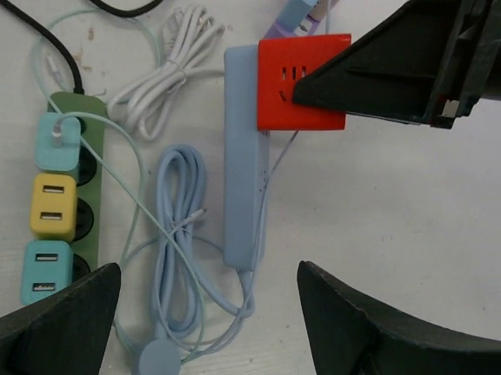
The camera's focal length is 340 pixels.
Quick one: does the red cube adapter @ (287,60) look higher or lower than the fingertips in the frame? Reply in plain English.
In the frame, the red cube adapter @ (287,60) appears higher than the fingertips.
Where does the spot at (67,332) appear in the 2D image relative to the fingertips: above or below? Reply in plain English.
The spot at (67,332) appears below the fingertips in the 2D image.
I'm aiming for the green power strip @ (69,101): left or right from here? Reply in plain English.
To line up with the green power strip @ (69,101), the gripper must shift left.
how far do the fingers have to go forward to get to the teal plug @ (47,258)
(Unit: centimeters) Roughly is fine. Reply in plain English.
Moving straight along its axis, the tool tip reaches the level of the teal plug @ (47,258) after 4 cm.
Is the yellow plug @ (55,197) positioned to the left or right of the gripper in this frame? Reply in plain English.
The lateral correction needed for the yellow plug @ (55,197) is to the left.
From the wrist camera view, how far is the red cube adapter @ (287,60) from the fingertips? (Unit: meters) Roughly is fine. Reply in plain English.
The red cube adapter @ (287,60) is located 0.15 m from the end effector's fingertips.
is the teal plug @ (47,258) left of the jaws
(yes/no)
Yes.
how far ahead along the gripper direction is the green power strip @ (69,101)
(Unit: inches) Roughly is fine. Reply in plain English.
The along-axis distance from the fingertips to the green power strip @ (69,101) works out to 7 in.
